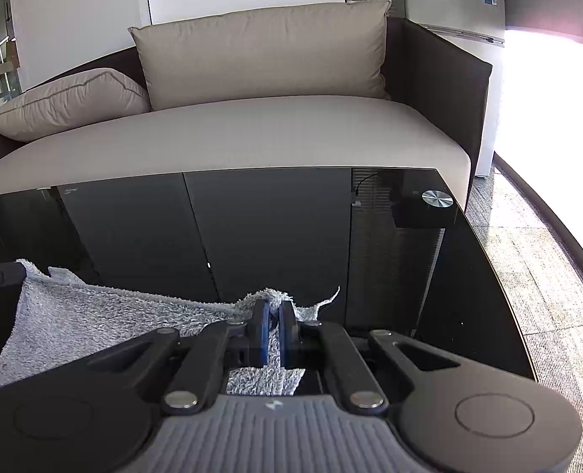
Quick one: depth of the round metal fitting located at [437, 199] (cm)? A rough figure will do.
35 centimeters
Quick one: depth of the spot at pixel [128, 185] (cm)? A rough figure will do.
44 centimeters
Quick one: depth of the towel located at [108, 318] (cm)? A rough figure will do.
20 centimeters
